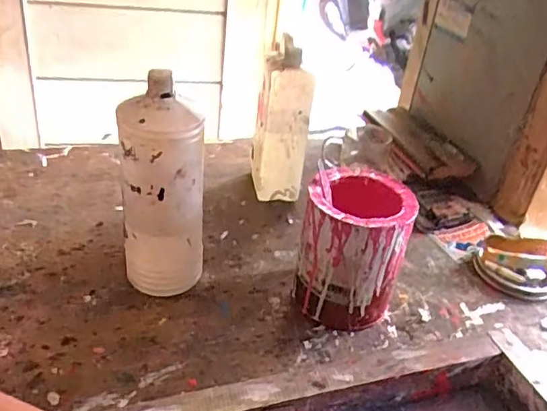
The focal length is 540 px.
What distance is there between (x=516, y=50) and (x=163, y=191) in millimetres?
518

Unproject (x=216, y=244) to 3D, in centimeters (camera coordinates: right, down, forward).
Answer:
(-7.3, 4.9, 68.3)

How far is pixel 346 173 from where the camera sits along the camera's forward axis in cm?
58.2

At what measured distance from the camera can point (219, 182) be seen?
2.632ft

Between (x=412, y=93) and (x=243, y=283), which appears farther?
(x=412, y=93)

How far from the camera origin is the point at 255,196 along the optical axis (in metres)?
0.770

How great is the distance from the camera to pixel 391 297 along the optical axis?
613mm

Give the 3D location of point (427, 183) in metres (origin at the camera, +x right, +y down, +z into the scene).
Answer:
(0.233, -0.033, 0.811)

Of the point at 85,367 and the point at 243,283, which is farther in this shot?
the point at 243,283

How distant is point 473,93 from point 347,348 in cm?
47.2

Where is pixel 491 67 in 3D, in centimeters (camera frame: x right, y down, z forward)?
(31.4, -19.8, 77.3)

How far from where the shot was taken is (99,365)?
0.509m

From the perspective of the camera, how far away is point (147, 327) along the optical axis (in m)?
0.550

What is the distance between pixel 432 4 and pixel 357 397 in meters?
0.675

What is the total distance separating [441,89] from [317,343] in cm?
53.8

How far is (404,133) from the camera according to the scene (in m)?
0.968

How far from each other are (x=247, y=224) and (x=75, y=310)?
0.809 feet

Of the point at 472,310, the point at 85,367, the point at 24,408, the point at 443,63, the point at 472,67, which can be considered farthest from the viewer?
the point at 443,63

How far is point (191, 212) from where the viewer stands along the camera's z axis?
54.4 cm

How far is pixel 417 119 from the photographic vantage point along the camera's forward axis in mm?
953

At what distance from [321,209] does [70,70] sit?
1123mm

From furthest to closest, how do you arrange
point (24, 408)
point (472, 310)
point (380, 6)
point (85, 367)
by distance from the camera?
1. point (380, 6)
2. point (472, 310)
3. point (85, 367)
4. point (24, 408)

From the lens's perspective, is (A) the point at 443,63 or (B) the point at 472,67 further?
(A) the point at 443,63
